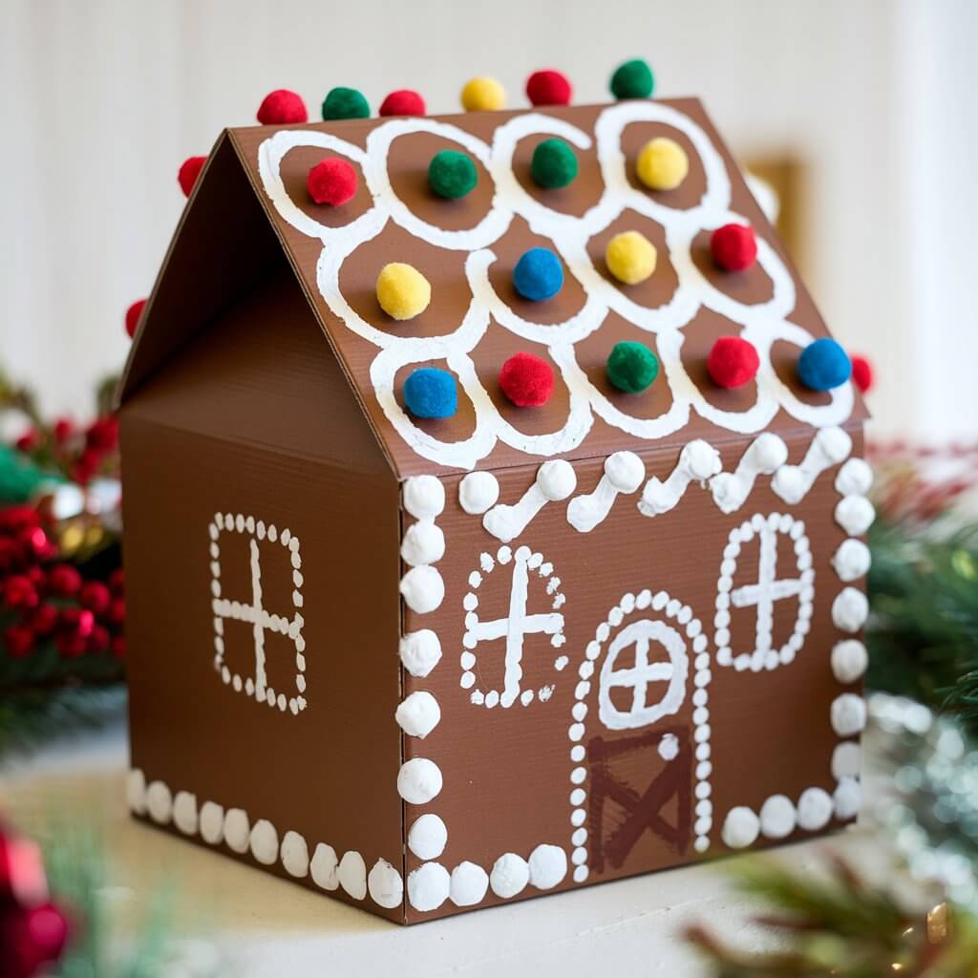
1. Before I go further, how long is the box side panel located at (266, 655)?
0.116 meters
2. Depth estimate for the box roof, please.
0.577 meters
